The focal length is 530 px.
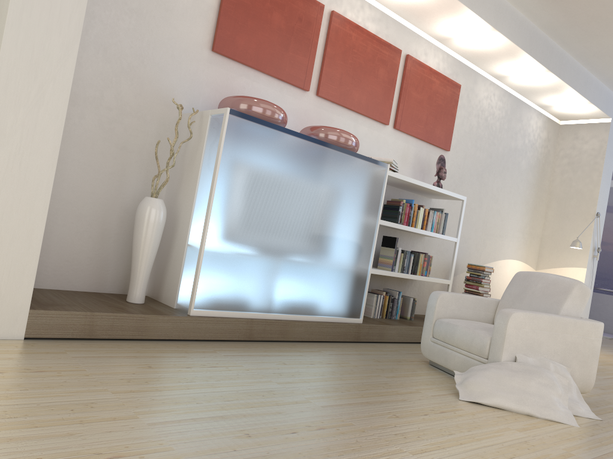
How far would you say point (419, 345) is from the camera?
499 centimetres

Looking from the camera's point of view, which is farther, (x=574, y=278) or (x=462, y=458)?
(x=574, y=278)

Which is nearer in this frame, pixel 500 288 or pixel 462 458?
pixel 462 458

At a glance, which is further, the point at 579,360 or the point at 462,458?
the point at 579,360

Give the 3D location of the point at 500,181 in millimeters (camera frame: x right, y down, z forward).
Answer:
(2577, -641, 7064)

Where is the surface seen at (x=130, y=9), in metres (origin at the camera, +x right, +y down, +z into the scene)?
(-1.23, -1.53, 3.70)

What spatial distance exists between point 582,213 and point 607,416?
4.84 m

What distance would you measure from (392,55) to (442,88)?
2.97 feet

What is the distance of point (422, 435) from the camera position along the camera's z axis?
7.89 ft

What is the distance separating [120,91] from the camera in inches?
146

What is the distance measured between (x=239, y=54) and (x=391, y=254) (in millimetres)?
2357

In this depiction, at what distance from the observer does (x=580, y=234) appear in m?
7.05

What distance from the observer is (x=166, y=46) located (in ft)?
12.8

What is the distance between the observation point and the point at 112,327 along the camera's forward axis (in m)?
3.11

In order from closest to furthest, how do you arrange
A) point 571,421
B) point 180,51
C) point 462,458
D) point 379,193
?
point 462,458 < point 571,421 < point 180,51 < point 379,193

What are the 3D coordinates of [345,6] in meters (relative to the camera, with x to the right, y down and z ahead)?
(0.36, -2.10, 4.99)

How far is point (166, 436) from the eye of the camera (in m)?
1.90

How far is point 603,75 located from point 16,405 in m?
7.47

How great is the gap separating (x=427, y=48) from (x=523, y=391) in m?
3.97

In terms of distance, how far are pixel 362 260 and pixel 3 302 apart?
2692mm

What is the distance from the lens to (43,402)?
2.01 m

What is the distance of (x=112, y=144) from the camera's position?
3.71 meters

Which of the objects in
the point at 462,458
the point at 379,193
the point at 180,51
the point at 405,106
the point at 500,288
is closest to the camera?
the point at 462,458
